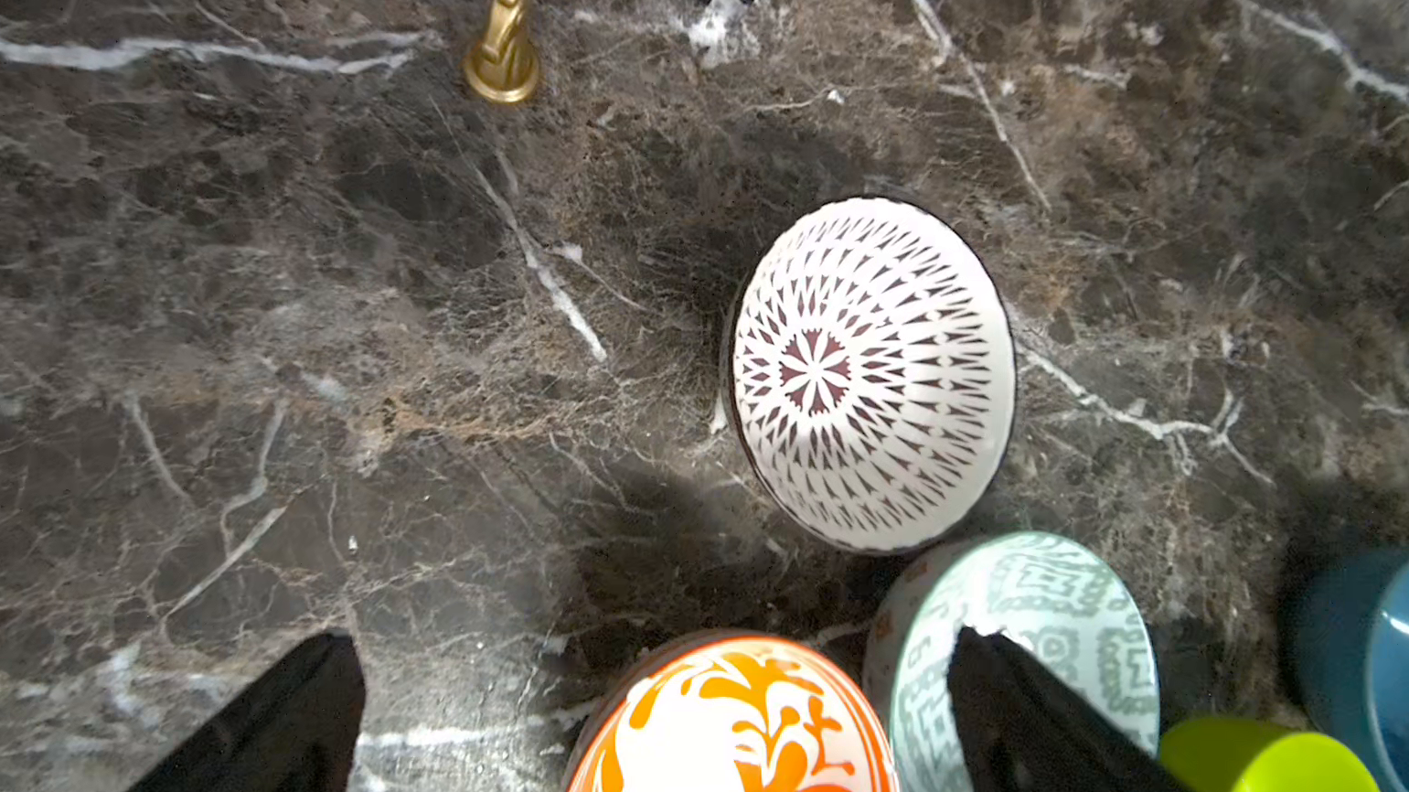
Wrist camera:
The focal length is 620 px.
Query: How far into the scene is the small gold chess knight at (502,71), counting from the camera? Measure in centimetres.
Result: I'd estimate 22.0 cm.
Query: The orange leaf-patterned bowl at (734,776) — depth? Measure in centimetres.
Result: I'd estimate 20.5 cm.
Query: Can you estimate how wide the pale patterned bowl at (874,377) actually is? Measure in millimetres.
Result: Probably around 102 mm.
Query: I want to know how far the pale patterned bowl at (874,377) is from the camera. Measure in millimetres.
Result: Estimated at 239 mm.
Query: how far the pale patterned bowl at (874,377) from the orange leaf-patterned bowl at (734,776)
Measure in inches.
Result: Close to 5.5 in.
